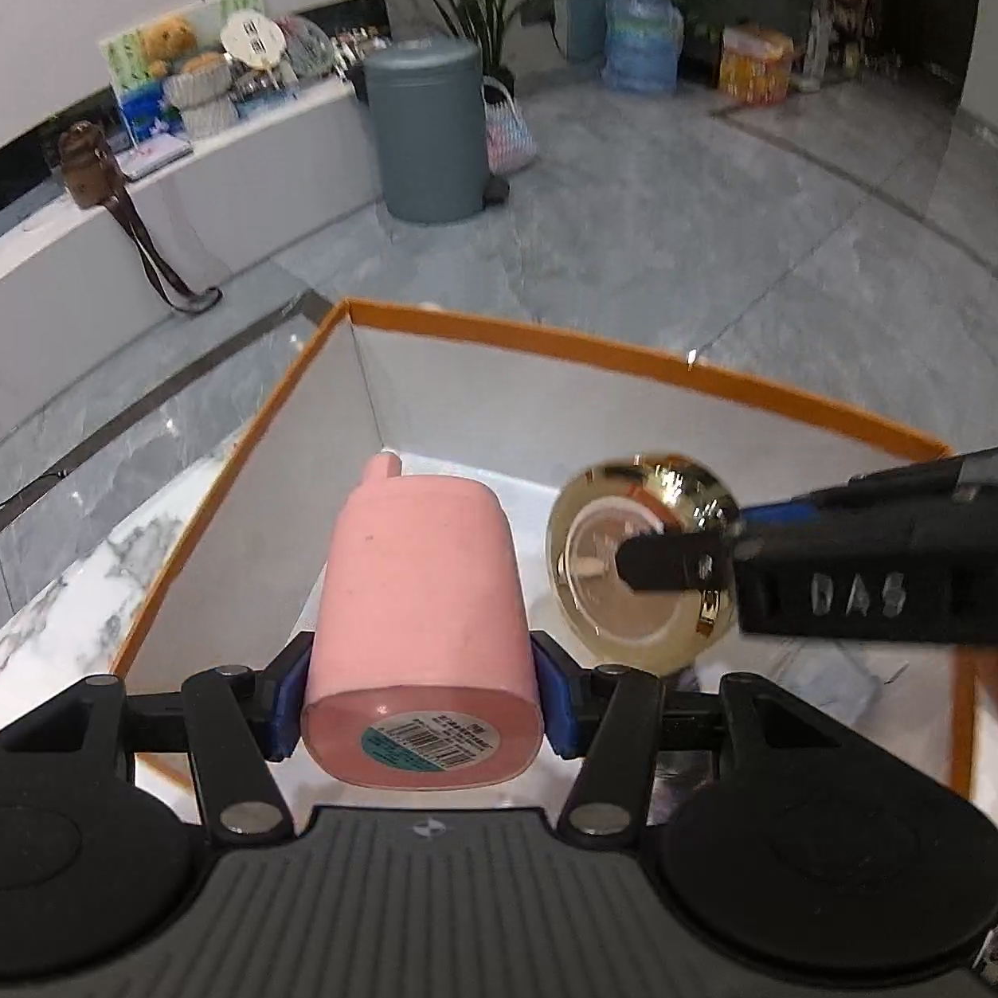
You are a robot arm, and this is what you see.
- How far away from the viewer does the white marble table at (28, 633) sit?
Options: 62.6 cm | 30.9 cm
- 30.9 cm
- Pick the nearer of the open orange box and the grey bin.
Options: the open orange box | the grey bin
- the open orange box
- I need the width of the pink cylindrical container.
Options: 7.7 cm | 4.6 cm | 21.7 cm | 12.9 cm
- 4.6 cm
- Depth comparison between the gold tin and the low white shelf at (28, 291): which is farther?
Options: the gold tin | the low white shelf
- the low white shelf
- For this image, determine the depth of the pink cylindrical container.
Options: 11.9 cm | 24.4 cm | 5.8 cm
- 11.9 cm
